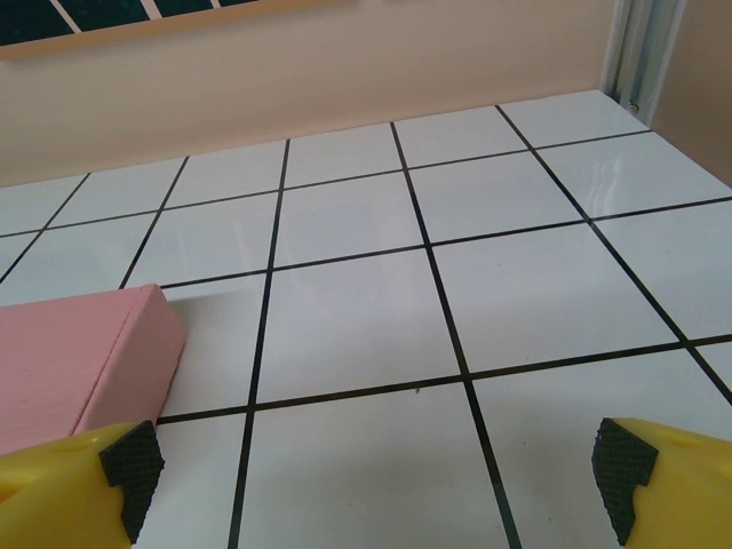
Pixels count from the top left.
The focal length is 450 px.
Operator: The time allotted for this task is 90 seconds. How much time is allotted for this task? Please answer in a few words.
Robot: 90 seconds
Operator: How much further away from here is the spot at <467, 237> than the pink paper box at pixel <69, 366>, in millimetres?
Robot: About 96 millimetres.
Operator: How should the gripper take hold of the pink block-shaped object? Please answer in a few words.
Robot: Gently, by its opposite sides
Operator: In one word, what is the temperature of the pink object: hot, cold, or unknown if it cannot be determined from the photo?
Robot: Unknown
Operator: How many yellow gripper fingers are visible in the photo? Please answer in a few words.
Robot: Two yellow fingers
